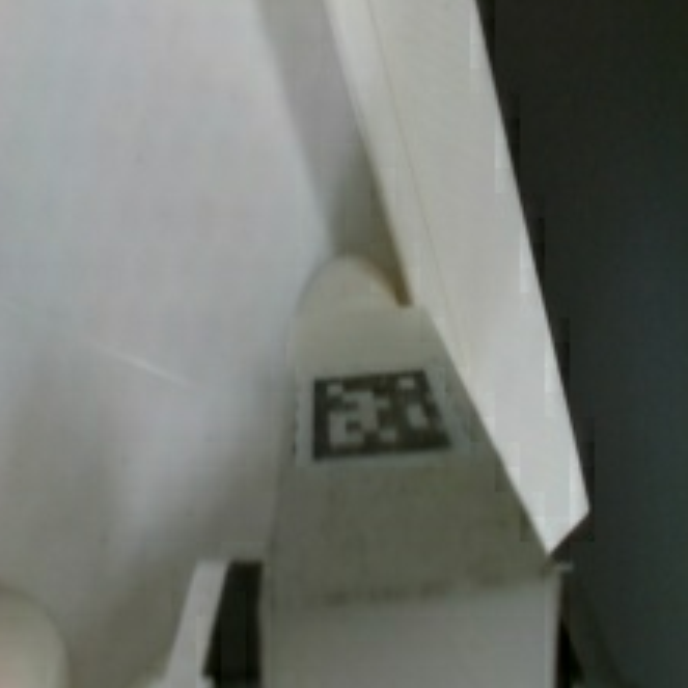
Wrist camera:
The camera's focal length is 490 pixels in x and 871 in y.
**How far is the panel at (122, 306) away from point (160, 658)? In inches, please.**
2.4 inches

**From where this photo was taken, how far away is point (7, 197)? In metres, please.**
0.124 metres

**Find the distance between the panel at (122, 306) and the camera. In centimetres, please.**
13.1 centimetres

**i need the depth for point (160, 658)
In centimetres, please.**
14.8 centimetres

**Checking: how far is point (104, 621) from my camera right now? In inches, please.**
5.7 inches

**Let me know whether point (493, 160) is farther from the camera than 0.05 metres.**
Yes

